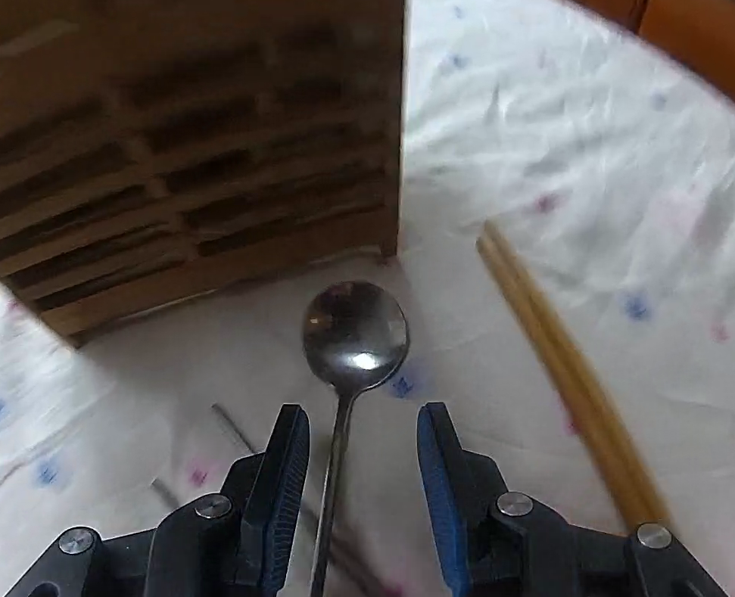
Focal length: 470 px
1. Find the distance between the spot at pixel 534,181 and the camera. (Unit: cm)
Approx. 20.7 centimetres
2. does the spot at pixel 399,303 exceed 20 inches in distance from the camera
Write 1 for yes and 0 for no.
0
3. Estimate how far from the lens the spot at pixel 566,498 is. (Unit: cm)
Approx. 12.8 centimetres
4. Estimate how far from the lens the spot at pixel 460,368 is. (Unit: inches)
Approx. 6.1 inches
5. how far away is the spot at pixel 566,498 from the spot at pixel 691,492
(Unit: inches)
Approx. 2.0 inches
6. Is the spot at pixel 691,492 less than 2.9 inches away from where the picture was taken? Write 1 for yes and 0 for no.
0
